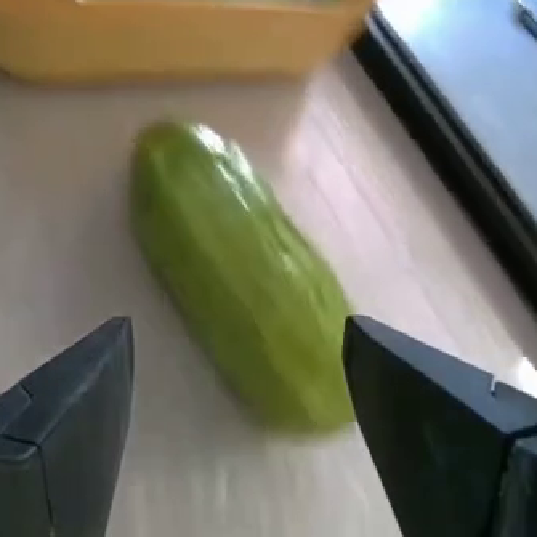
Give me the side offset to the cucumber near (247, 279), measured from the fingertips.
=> 0.4 cm right
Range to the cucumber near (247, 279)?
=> Approximately 15.5 cm
